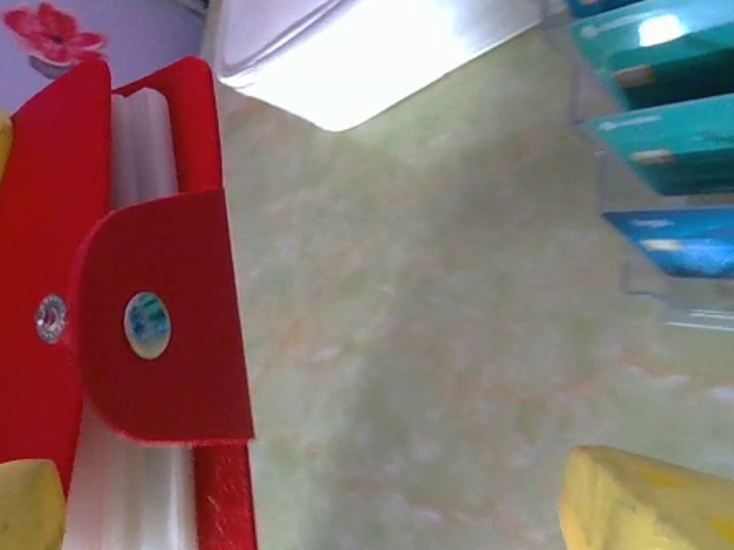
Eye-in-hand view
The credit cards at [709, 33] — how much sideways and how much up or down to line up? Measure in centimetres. 11.3 right; 4.8 up
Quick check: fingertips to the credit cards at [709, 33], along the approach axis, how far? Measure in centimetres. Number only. 11.7
